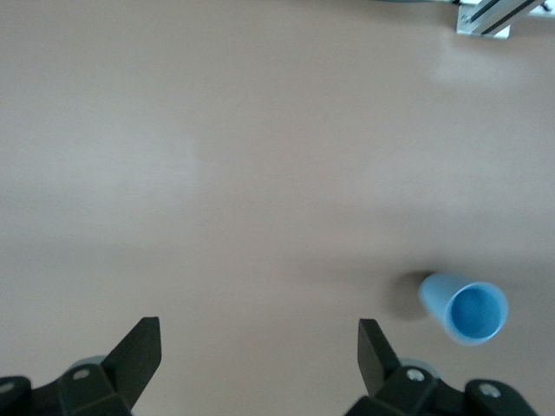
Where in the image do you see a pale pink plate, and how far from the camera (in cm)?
I'd need a view that shows the pale pink plate, and this one doesn't.

Find a blue cup. Give the pixel, then the depth in cm.
<464, 307>, 49.1 cm

